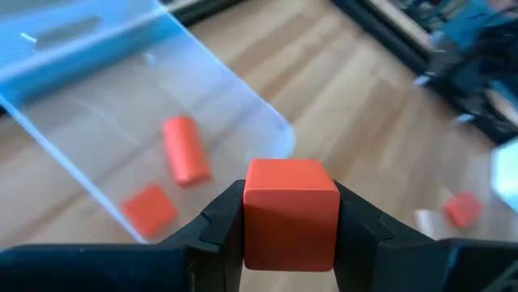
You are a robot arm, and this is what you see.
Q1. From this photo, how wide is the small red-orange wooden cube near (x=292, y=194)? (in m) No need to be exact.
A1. 0.03 metres

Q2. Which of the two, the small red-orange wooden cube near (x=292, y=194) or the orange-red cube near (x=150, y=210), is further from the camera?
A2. The orange-red cube

